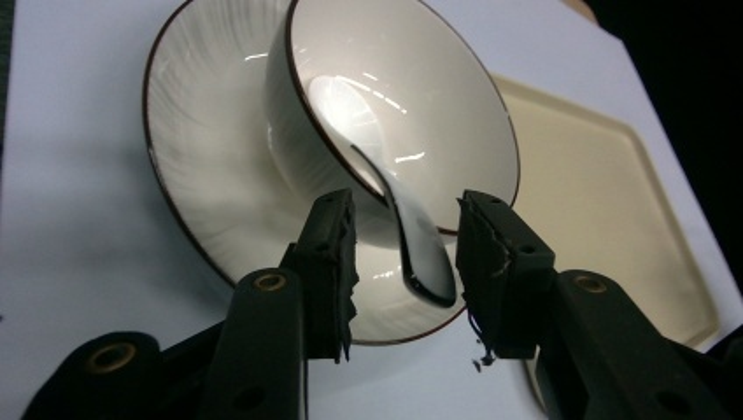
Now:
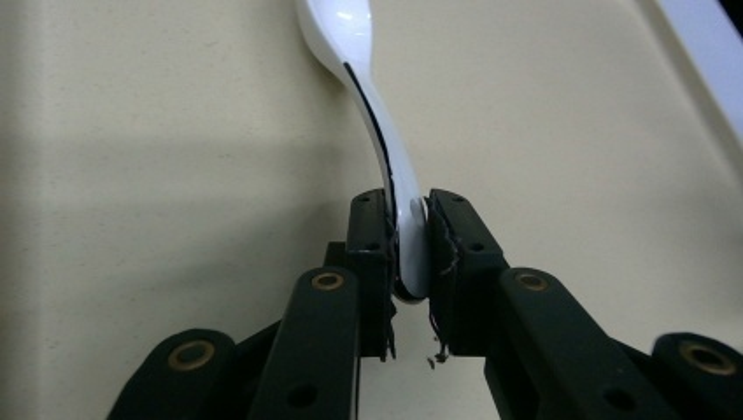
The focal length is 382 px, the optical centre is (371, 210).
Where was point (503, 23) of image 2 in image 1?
[587, 166]
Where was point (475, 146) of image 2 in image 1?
[591, 238]
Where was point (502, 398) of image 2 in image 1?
on the gripper
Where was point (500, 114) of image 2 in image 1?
[595, 220]
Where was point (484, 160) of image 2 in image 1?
[595, 245]
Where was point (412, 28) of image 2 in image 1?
[562, 175]
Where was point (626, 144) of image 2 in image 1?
[637, 233]
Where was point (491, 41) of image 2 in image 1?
[586, 178]
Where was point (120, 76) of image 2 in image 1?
hidden
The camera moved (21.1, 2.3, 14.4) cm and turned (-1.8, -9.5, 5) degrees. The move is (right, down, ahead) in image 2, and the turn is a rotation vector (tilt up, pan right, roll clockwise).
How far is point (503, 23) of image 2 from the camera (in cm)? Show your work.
Same point in image 1: (587, 166)
Lens distortion: small
Corrected for the turn = (587, 166) rotated by (1.8, 9.5, -5) degrees = (676, 124)
Disparity in x = 676 - 503 = 173 px
Pixels from centre = 676 - 371 = 305 px
Depth = (focal length · move right - pixels from centre · move ahead) / disparity = (382 · 21.1 - 305 · 14.4) / 173 = (8060.2 - 4392) / 173 = 3668.2 / 173 = 21.2 cm
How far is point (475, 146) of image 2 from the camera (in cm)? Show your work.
Same point in image 1: (591, 238)
Lens distortion: small
Corrected for the turn = (591, 238) rotated by (1.8, 9.5, -5) degrees = (686, 204)
Disparity in x = 686 - 475 = 211 px
Pixels from centre = 686 - 371 = 315 px
Depth = (focal length · move right - pixels from centre · move ahead) / disparity = (382 · 21.1 - 315 · 14.4) / 211 = (8060.2 - 4536) / 211 = 3524.2 / 211 = 16.7 cm
